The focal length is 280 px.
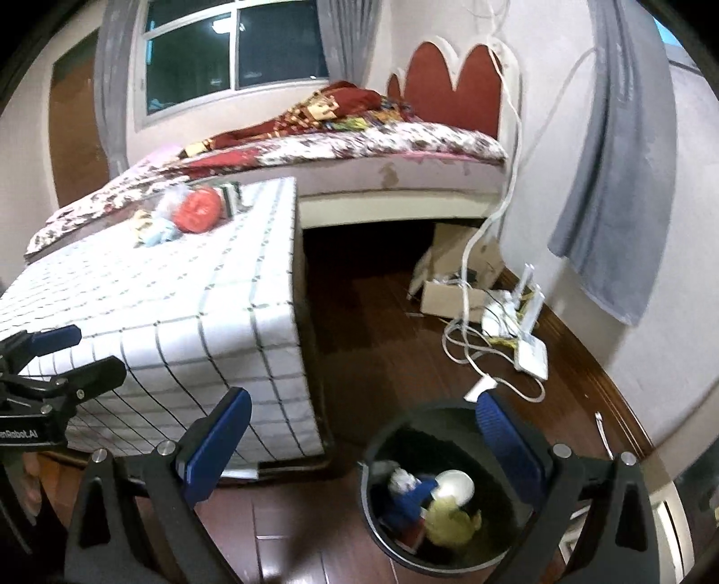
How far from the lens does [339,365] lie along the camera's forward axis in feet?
2.32

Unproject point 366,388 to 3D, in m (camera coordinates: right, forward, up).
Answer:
(0.008, 0.651, -0.192)

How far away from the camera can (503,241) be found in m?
0.95

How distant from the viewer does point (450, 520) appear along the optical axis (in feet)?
1.10

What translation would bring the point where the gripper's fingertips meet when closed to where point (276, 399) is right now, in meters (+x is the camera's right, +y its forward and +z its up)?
(-0.088, 0.128, -0.054)

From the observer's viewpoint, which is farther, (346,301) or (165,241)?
(346,301)

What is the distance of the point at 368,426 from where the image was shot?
0.57m

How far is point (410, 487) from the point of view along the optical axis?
38.9 centimetres

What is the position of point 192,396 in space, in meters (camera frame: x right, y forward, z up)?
(-0.170, 0.228, -0.087)

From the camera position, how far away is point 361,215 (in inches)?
31.14

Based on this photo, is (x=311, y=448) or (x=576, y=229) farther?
(x=576, y=229)

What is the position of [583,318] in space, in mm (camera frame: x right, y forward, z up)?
(652, 623, -27)

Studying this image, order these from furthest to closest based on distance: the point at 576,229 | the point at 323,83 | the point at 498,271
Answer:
the point at 323,83
the point at 498,271
the point at 576,229

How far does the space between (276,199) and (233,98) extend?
6.250ft

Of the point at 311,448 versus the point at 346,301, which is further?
the point at 346,301

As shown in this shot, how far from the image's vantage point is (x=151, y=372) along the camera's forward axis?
0.19 m

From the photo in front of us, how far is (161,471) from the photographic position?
0.166ft

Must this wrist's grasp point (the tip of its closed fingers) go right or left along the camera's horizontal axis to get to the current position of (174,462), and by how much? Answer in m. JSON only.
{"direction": "left", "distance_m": 0.056}

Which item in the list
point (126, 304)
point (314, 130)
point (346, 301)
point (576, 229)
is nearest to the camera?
point (126, 304)

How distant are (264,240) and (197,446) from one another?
0.27 meters

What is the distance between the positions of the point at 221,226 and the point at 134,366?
24.4cm

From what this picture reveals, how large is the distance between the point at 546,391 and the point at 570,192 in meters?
0.51

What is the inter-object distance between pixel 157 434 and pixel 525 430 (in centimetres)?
38.9

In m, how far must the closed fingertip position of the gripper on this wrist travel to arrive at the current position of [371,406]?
0.52

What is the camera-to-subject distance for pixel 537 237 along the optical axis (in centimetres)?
77.4

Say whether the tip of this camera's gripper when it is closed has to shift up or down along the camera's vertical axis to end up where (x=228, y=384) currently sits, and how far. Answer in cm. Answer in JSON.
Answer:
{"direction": "down", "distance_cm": 3.4}

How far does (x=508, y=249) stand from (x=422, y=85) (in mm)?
1030
